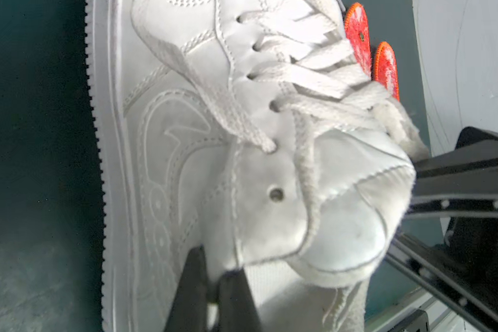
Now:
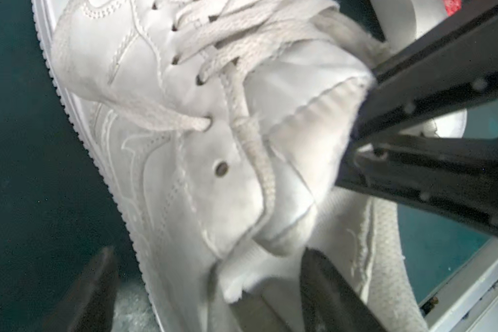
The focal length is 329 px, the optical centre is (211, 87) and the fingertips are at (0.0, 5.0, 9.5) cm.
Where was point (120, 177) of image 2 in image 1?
[151, 160]
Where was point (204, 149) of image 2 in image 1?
[263, 168]
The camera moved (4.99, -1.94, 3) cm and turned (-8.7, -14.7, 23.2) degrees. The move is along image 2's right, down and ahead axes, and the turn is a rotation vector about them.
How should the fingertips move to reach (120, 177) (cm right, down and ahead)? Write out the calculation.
Match in image 1: (151, 160)
Lens distortion: small
Without the rotation = (151, 160) rotated by (8.7, 14.7, -23.2) degrees = (257, 110)
Shift in x = 257 - 120 = 137 px
Pixels from centre = 257 - 211 = 46 px
Depth = (focal length · move right - pixels from centre · move ahead) / shift = (329 · 4.99 - 46 · 3) / 137 = (1641.71 - 138) / 137 = 1503.71 / 137 = 11.0 cm
Right of the camera ≈ -3.0 cm
Down from the camera ≈ 2.8 cm
Offset = (right, down, depth) - fingertips = (-3.0, 2.8, 11.0) - (0.0, 5.0, 9.5) = (-3.0, -2.2, 1.5) cm
Between the fingers? no
